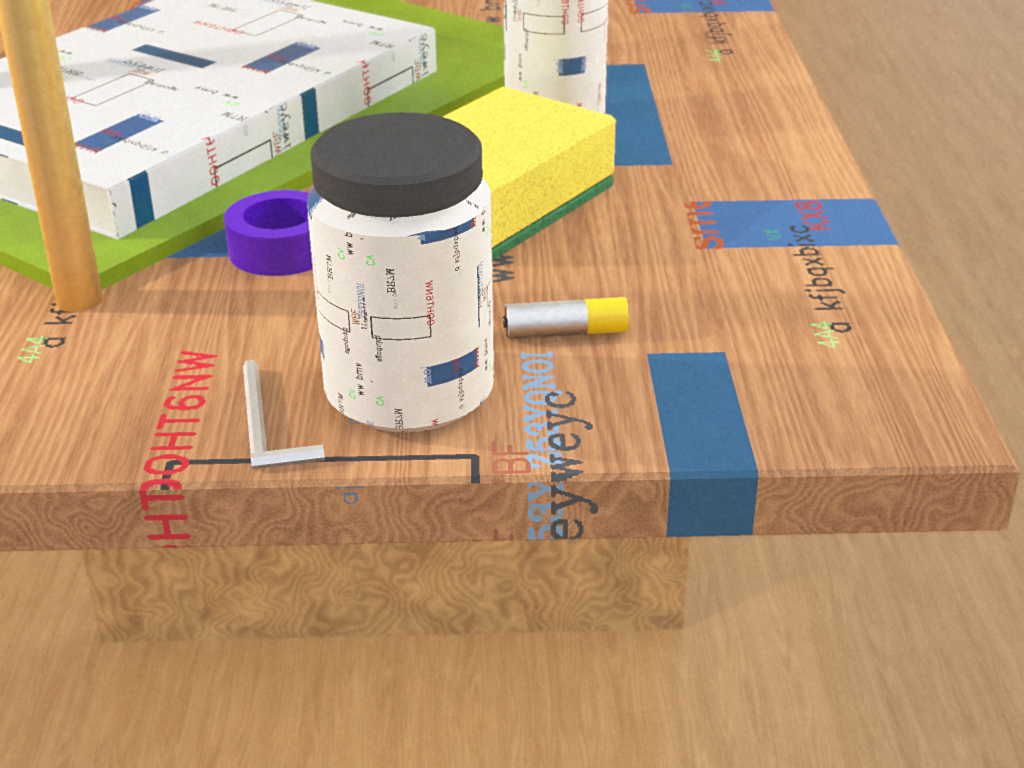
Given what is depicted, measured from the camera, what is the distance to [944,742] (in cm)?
141.7

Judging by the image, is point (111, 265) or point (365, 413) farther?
point (111, 265)

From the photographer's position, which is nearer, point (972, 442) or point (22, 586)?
point (972, 442)

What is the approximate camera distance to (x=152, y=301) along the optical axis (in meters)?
0.634

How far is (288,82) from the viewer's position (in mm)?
758

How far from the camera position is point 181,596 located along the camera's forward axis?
1.513 m

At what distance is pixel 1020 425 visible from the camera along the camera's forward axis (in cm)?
186.8

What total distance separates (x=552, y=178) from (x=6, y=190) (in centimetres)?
26.0

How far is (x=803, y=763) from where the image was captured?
139.6cm

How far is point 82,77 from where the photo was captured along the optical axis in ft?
2.514

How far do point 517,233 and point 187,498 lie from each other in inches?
8.59

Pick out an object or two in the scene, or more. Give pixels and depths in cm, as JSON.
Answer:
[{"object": "book", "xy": [207, 96], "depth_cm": 74.3}, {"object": "hex key", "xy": [258, 429], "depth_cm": 54.2}]

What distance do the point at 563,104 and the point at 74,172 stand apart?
243mm

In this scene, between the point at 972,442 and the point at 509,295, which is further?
the point at 509,295

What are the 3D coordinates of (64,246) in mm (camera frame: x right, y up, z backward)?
(-186, 57, -610)

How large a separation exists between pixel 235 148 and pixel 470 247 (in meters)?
0.243

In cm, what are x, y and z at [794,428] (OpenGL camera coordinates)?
(10.6, -1.7, -54.9)

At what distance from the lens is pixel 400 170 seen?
0.495 metres
